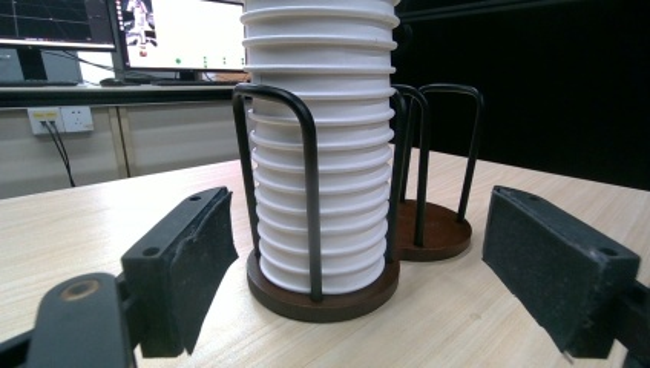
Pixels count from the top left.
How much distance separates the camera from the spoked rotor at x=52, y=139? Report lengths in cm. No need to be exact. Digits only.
No spoked rotor in view
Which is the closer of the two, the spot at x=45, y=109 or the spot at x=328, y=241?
spot at x=328, y=241
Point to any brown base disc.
x=322, y=295
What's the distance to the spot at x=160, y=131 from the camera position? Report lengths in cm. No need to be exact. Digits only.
142
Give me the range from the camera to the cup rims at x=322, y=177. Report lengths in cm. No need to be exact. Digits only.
18
